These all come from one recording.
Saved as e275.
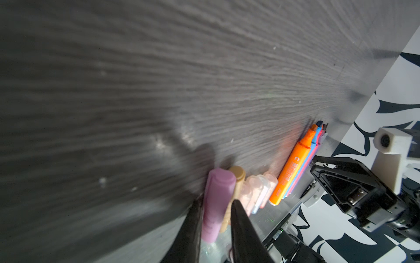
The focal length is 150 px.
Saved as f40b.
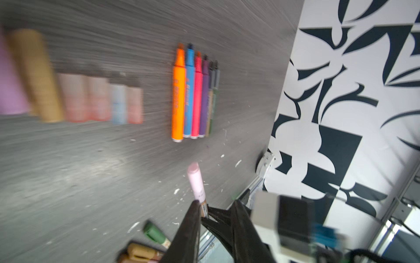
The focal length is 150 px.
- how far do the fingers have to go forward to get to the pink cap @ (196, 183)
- Approximately 4.6cm.
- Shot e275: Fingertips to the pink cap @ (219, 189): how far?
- Approximately 2.5cm.
